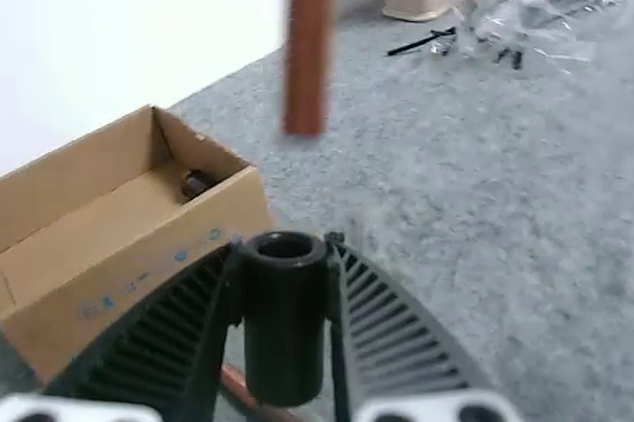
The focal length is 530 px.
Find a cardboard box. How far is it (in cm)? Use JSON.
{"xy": [130, 278], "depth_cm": 28.0}
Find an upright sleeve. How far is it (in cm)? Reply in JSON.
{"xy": [284, 336], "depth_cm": 12.0}
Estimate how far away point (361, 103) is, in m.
0.45
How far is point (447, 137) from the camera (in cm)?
38.0
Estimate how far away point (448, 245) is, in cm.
29.0
